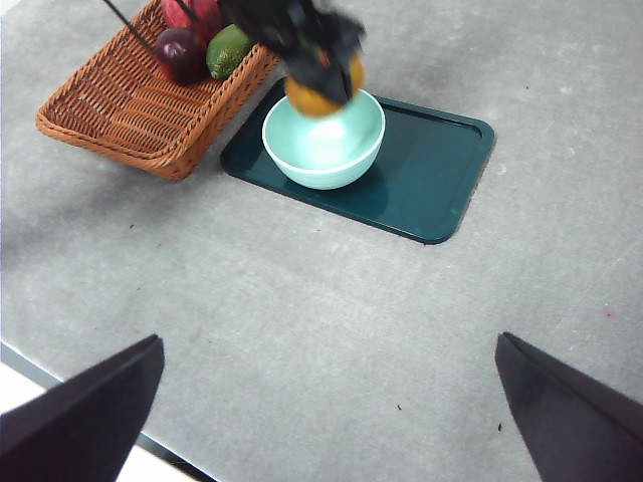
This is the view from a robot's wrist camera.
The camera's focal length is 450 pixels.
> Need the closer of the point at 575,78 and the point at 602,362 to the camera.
The point at 602,362.
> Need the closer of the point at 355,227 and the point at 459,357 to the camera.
The point at 459,357.
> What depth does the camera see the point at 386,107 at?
517 mm.
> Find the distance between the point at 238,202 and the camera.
474 mm.
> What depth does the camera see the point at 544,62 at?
532 mm.
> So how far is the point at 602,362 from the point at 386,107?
330 mm.
